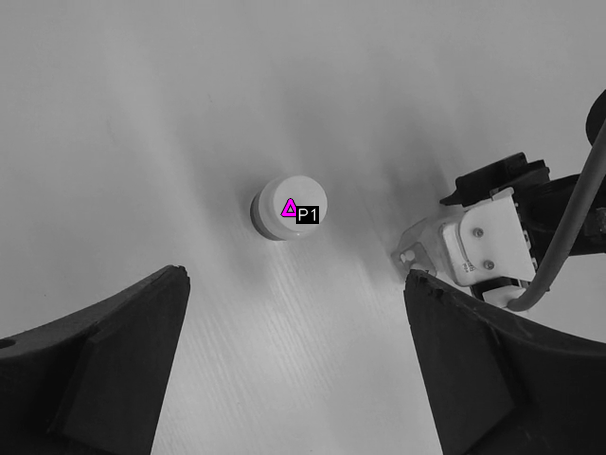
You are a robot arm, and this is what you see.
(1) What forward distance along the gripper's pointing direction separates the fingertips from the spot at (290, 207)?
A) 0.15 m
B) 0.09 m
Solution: B
